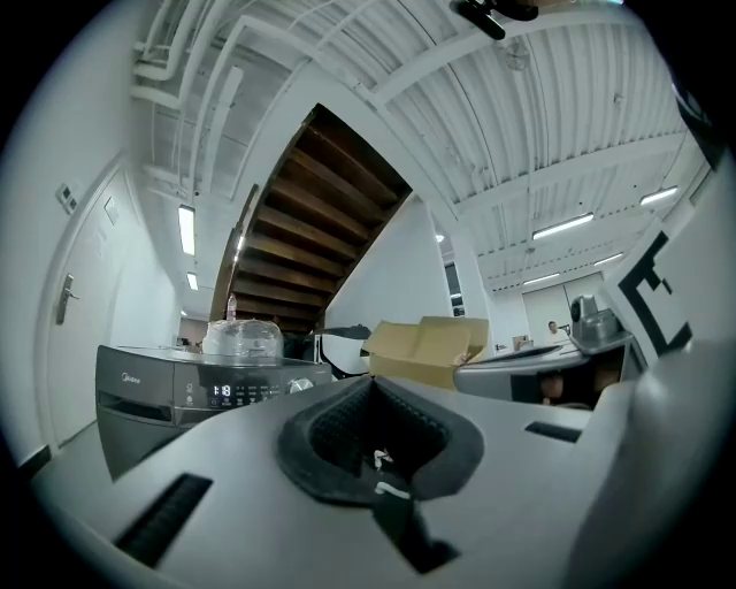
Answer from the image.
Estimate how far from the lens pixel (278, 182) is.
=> 119 cm
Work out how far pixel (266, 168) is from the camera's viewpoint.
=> 121 cm
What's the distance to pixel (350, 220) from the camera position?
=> 176 cm
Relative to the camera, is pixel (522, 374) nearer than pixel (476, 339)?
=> yes
